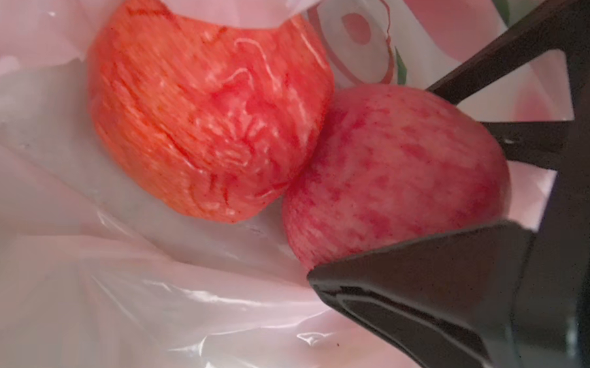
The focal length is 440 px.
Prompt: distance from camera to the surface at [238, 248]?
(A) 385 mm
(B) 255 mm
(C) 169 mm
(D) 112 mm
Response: (C) 169 mm

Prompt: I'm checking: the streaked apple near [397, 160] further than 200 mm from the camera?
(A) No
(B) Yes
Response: (A) No

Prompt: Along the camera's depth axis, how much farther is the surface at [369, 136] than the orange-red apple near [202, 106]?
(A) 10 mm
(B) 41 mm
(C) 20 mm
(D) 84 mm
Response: (C) 20 mm

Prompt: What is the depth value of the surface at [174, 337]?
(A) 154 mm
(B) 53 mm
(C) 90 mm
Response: (A) 154 mm

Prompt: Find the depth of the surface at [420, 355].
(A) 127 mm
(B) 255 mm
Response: (A) 127 mm

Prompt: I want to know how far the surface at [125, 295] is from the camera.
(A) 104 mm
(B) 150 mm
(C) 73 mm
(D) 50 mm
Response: (B) 150 mm

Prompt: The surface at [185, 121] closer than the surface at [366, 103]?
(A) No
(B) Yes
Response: (B) Yes

